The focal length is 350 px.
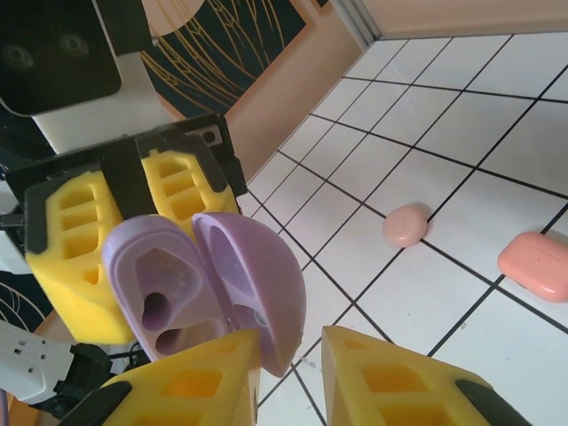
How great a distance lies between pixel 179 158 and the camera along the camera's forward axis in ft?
0.434

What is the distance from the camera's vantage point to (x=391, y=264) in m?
0.385

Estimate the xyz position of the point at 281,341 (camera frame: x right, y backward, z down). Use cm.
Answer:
(0.0, -8.4, 3.0)

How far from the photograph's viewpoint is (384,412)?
0.056m

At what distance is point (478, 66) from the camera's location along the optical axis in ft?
1.539

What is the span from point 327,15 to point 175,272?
779 millimetres

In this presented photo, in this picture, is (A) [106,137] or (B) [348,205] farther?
(B) [348,205]

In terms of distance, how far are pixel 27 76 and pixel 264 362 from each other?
0.126m

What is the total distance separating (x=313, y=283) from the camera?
44.5cm

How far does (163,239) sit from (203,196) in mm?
41

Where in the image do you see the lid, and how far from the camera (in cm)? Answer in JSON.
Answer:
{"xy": [257, 272], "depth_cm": 7.8}

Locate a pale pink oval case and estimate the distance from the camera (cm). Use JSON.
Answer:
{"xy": [406, 224], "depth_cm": 37.8}

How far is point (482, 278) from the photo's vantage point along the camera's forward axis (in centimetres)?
31.3

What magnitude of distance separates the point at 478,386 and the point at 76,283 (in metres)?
0.098

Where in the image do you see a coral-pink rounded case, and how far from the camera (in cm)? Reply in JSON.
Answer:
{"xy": [534, 265], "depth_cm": 27.2}

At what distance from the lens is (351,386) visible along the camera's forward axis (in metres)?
0.062

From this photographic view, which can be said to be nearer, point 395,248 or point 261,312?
point 261,312

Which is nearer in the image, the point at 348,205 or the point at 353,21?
the point at 348,205

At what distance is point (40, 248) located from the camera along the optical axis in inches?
4.07

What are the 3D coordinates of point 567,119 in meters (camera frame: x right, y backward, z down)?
(0.281, -0.344, -0.096)
